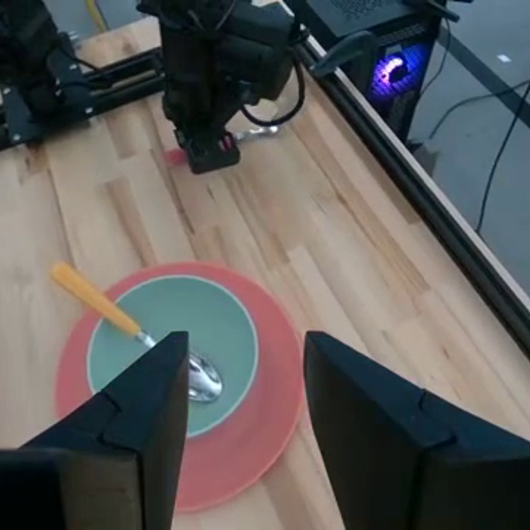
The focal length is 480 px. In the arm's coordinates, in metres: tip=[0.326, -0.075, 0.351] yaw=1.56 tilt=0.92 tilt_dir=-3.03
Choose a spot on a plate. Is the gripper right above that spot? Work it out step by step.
Plate: pixel (278, 420)
Where the gripper would land: (281, 503)
Error right in the picture: about 0.002 m
Error up in the picture: about 0.069 m
Picture right, in the arm's axes = (cos(yaw), sin(yaw)) = (cos(1.56), sin(1.56)) = (0.011, 1.000)
Picture up, in the arm's axes = (-sin(yaw), cos(yaw)) = (-1.000, 0.011)
Move = error right * picture right + error up * picture up = 0.002 * (0.011, 1.000) + 0.069 * (-1.000, 0.011) = (-0.069, 0.003) m
Target = tip + move = (0.326, -0.075) + (-0.069, 0.003) = (0.257, -0.072) m
Length of the move = sqrt((-0.069)^2 + 0.003^2) = 0.069 m
Lined up (within 0.02 m)? 0.069 >= 0.02, so no
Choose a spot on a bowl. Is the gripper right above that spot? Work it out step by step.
Bowl: pixel (215, 327)
Where the gripper would land: (281, 503)
Error right in the picture: about -0.053 m
Error up in the picture: about 0.153 m
Picture right, in the arm's axes = (cos(yaw), sin(yaw)) = (cos(1.56), sin(1.56)) = (0.011, 1.000)
Picture up, in the arm's axes = (-sin(yaw), cos(yaw)) = (-1.000, 0.011)
Move = error right * picture right + error up * picture up = -0.053 * (0.011, 1.000) + 0.153 * (-1.000, 0.011) = (-0.154, -0.051) m
Target = tip + move = (0.326, -0.075) + (-0.154, -0.051) = (0.172, -0.126) m
Length of the move = sqrt((-0.154)^2 + (-0.051)^2) = 0.162 m
Lined up (within 0.02 m)? 0.162 >= 0.02, so no
